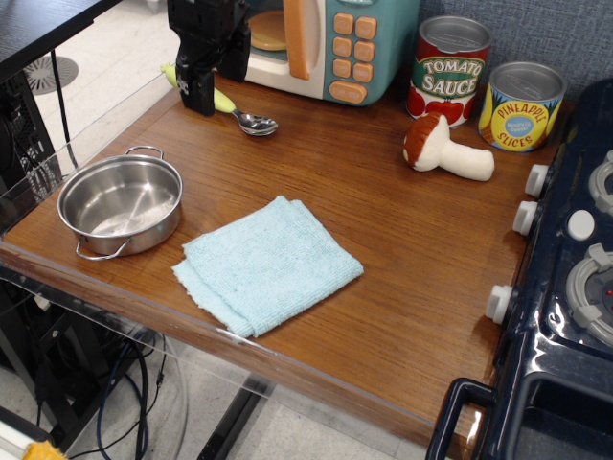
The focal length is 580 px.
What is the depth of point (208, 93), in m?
0.475
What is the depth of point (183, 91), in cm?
46.2
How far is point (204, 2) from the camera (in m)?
0.437
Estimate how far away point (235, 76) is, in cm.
53.3
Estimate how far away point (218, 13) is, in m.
0.440
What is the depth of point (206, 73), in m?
0.462
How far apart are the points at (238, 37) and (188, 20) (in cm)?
5.6
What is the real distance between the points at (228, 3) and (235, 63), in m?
0.080
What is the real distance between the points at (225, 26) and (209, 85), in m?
0.048
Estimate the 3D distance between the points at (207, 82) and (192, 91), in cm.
1.5
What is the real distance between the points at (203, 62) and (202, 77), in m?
0.022
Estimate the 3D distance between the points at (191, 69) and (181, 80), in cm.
1.2
